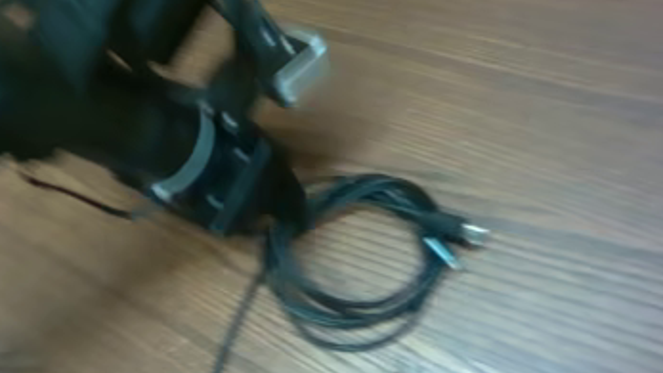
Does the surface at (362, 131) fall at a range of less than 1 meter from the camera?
yes

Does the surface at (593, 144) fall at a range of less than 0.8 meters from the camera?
yes

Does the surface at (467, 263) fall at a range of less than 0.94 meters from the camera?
yes

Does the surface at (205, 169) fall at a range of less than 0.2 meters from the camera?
no

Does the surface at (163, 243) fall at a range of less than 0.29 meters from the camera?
no

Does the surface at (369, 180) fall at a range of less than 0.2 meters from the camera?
no

